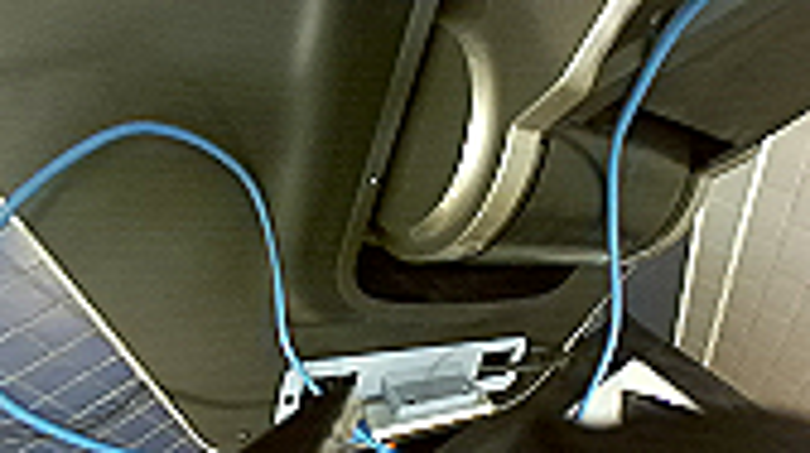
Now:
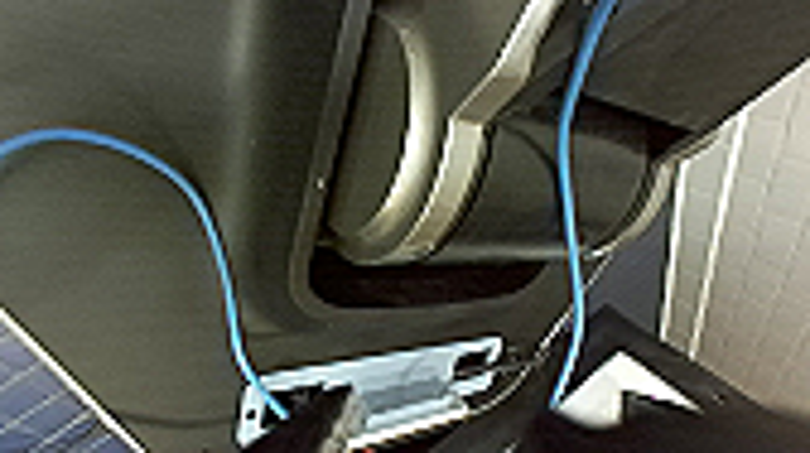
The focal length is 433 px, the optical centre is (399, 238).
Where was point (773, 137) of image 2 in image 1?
[802, 148]
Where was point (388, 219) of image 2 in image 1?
[441, 218]
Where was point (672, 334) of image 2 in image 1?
[687, 343]
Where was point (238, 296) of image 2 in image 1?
[286, 286]
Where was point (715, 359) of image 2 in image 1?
[730, 368]
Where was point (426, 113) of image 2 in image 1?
[486, 119]
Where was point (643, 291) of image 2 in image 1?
[659, 298]
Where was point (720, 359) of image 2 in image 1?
[735, 369]
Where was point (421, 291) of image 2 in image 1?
[455, 289]
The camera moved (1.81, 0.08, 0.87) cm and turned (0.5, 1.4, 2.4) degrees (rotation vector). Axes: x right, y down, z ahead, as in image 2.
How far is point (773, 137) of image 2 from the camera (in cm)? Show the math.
Same point in image 1: (802, 148)
Lens distortion: small
With the camera's turn undone = (802, 148) rotated by (-0.5, -1.4, -2.4) degrees = (778, 138)
Shift in x = 778 − 773 = 5 px, too small to triangulate
Depth by eye ≈ 91.6 cm
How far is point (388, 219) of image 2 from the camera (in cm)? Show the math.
Same point in image 1: (441, 218)
Lens distortion: small
With the camera's turn undone = (441, 218) rotated by (-0.5, -1.4, -2.4) degrees = (430, 220)
Shift in x = 430 − 388 = 42 px
Pixels from centre = 430 − 399 = 31 px
Depth = (focal length × move right − pixels from centre × move ahead) ÷ shift = (433 × 1.81 − 31 × 0.87) ÷ 42 = (783.73 − 26.97) ÷ 42 = 756.76 ÷ 42 = 18.0 cm
